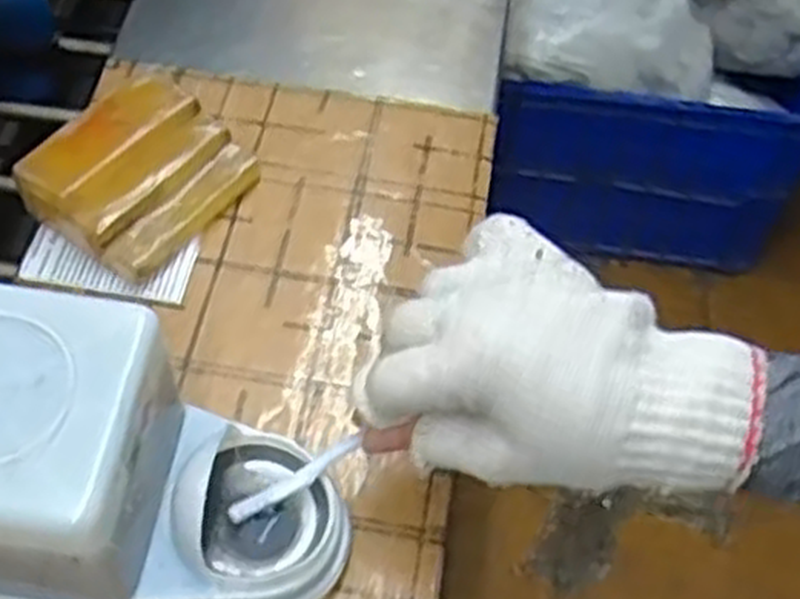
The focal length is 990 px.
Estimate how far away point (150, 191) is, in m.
0.492
